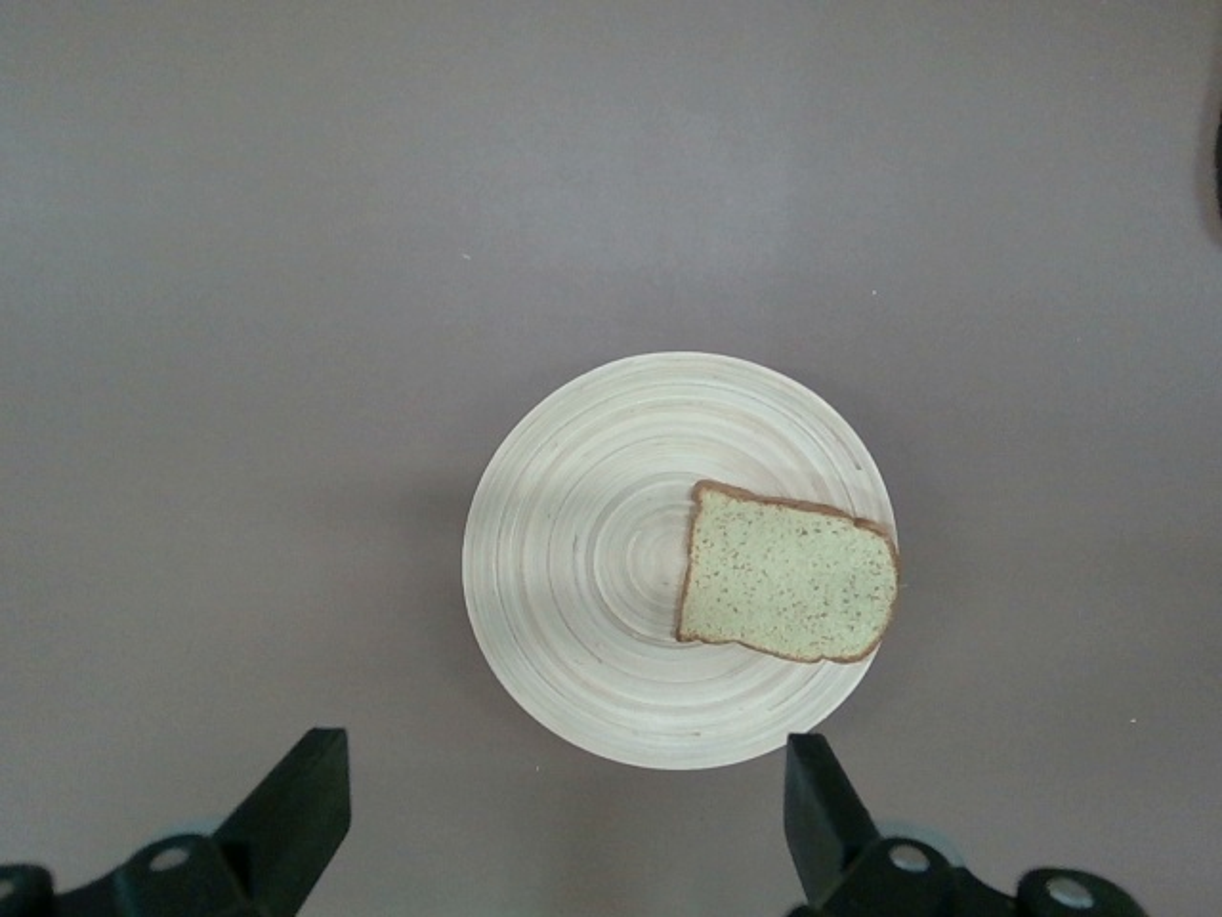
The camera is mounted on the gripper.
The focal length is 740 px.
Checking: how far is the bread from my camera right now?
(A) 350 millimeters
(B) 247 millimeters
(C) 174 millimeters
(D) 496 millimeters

D

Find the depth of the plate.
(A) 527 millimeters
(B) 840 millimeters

A

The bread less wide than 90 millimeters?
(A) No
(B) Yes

A

